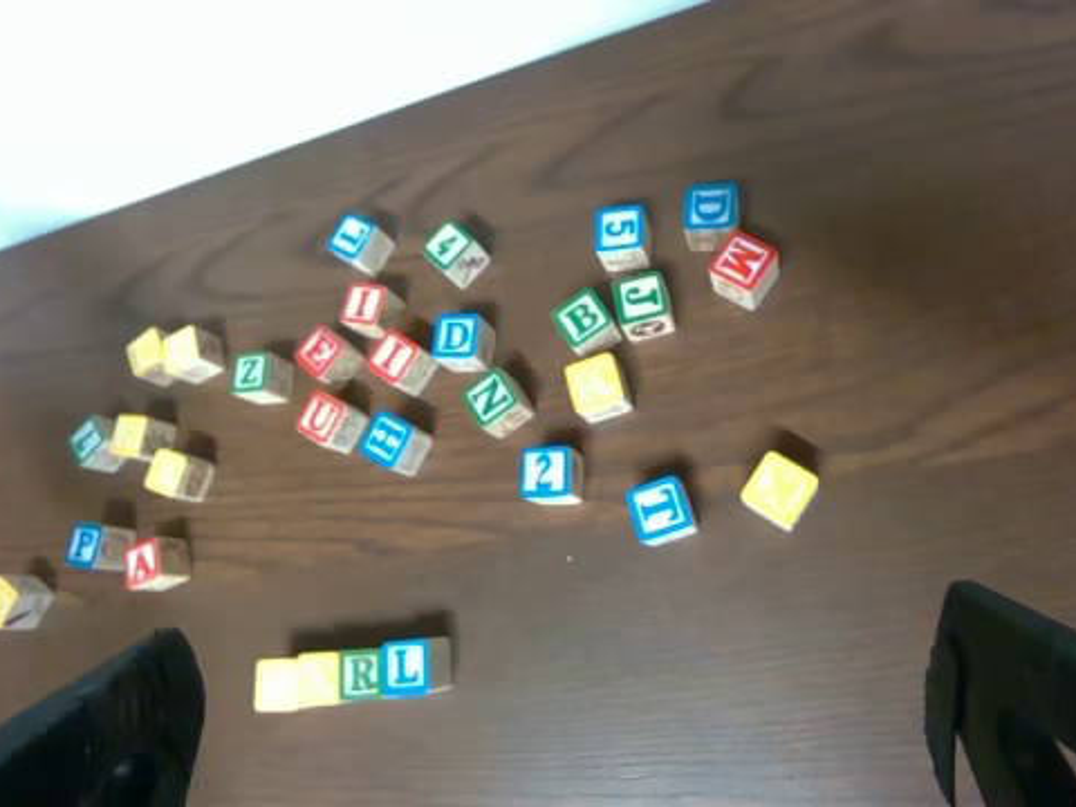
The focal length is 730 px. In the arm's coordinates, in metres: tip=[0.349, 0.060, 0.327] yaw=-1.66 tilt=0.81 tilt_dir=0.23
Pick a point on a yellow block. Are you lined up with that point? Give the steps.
Yellow block: at (781, 489)
Spot straight below the gripper: (735, 657)
Offset right in the image ≈ 0.033 m
Offset up in the image ≈ 0.084 m
Image right, in the arm's axes = (cos(yaw), sin(yaw)) = (cos(-1.66), sin(-1.66)) = (-0.089, -0.996)
Image up, in the arm's axes = (-sin(yaw), cos(yaw)) = (0.996, -0.089)
Move = offset right × image right + offset up × image up = 0.033 × (-0.089, -0.996) + 0.084 × (0.996, -0.089) = (0.081, -0.040) m
Goal = tip + move = (0.349, 0.060) + (0.081, -0.040) = (0.430, 0.020) m
Distance to move = √(0.081² + (-0.040)²) = 0.090 m
Lined up (within 0.02 m)? 0.090 ≥ 0.02, so no
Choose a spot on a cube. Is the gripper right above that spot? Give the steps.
Cube: at (745, 261)
Spot straight below the gripper: (735, 657)
Offset right in the image ≈ 0.026 m
Offset up in the image ≈ 0.218 m
Image right, in the arm's axes = (cos(yaw), sin(yaw)) = (cos(-1.66), sin(-1.66)) = (-0.089, -0.996)
Image up, in the arm's axes = (-sin(yaw), cos(yaw)) = (0.996, -0.089)
Move = offset right × image right + offset up × image up = 0.026 × (-0.089, -0.996) + 0.218 × (0.996, -0.089) = (0.215, -0.045) m
Goal = tip + move = (0.349, 0.060) + (0.215, -0.045) = (0.564, 0.015) m
Distance to move = √(0.215² + (-0.045)²) = 0.220 m
Lined up (within 0.02 m)? 0.220 ≥ 0.02, so no
